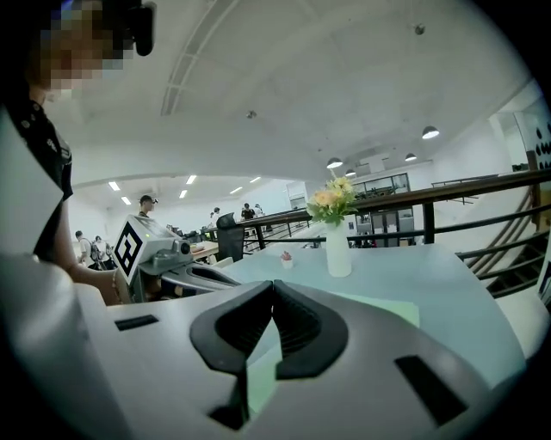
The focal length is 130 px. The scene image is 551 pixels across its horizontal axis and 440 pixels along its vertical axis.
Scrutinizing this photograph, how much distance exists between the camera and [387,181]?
4721 mm

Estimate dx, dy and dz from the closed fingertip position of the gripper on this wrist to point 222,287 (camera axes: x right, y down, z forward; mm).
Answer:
(-53, 28, 25)

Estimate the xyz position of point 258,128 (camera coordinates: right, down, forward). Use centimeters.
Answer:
(-44.2, -233.7, 303.0)

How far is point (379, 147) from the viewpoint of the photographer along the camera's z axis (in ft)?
13.648

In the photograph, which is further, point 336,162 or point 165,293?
point 336,162

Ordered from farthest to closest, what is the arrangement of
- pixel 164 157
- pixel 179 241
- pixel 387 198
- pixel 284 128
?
pixel 284 128 → pixel 164 157 → pixel 387 198 → pixel 179 241

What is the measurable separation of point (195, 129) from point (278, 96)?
1.899 metres

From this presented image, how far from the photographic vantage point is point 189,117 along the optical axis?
1.979m

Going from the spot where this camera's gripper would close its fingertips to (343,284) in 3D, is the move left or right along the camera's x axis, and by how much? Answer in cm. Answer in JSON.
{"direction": "right", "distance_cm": 24.9}

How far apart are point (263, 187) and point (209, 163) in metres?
3.771

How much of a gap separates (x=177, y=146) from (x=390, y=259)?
10.846ft

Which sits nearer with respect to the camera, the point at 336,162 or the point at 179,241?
the point at 179,241

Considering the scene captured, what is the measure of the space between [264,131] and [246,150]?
0.803m

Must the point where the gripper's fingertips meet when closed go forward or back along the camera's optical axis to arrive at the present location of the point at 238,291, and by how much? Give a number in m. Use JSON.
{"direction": "back", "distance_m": 0.025}

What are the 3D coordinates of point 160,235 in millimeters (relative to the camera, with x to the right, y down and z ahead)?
(-168, 28, 153)

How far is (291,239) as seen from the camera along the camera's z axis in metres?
1.143

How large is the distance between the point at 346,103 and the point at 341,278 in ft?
13.566

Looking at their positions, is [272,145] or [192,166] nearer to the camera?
[192,166]

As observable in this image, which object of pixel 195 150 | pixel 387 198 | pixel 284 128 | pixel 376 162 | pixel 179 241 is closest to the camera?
pixel 179 241

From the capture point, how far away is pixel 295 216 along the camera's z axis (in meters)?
1.042

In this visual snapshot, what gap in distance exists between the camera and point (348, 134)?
375.7cm

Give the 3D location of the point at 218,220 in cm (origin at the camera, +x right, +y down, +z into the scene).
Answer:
(-70.5, 4.3, 152.6)

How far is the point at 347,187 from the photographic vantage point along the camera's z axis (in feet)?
1.255

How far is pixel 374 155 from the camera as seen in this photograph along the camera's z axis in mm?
4433

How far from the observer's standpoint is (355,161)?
504.9 centimetres

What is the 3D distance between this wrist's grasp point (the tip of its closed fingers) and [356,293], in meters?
0.394

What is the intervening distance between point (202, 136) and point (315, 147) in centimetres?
367.8
